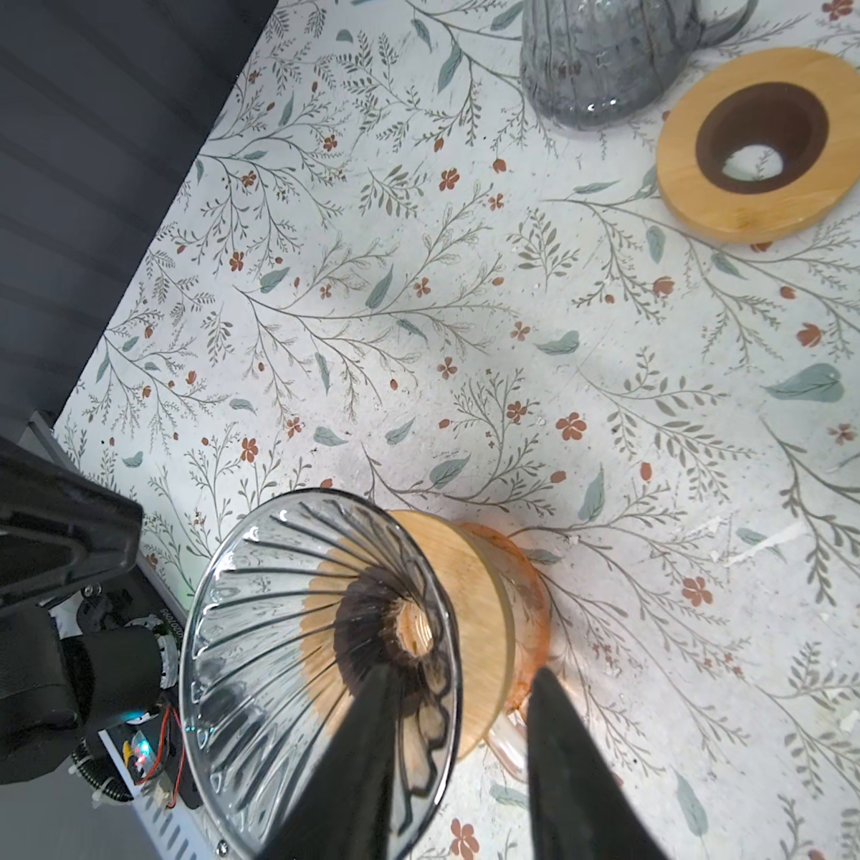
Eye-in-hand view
What lateral correction lines the TCP up with the brown insert seen at (775, 115)?
=> 6.8in right
up/down in my cam frame to face the brown insert seen at (775, 115)
=> up
Along the gripper's pointing direction, how far is the fingertip plane from the brown insert seen at (775, 115)?
=> 9.3in
